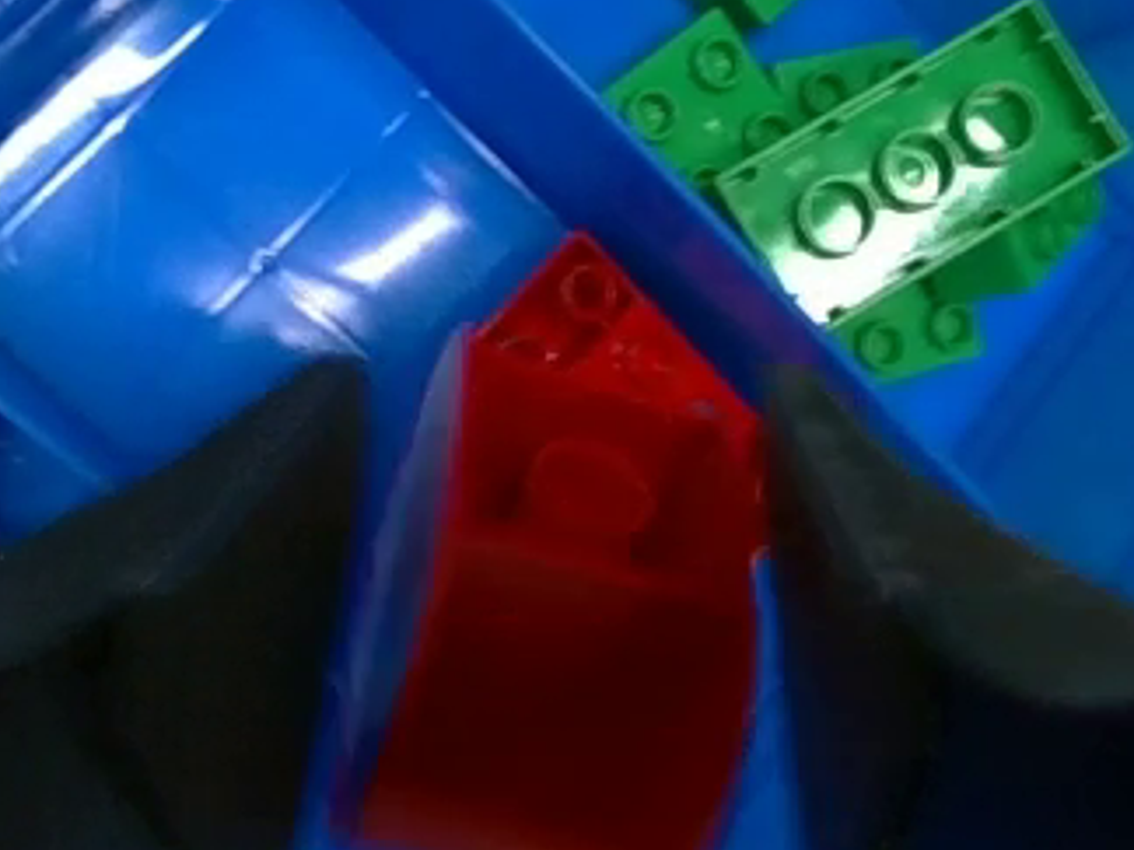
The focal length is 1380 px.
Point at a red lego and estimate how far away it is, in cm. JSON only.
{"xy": [572, 711], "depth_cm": 12.7}
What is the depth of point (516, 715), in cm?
12.7
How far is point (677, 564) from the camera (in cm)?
13.1
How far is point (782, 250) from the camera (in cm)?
23.1
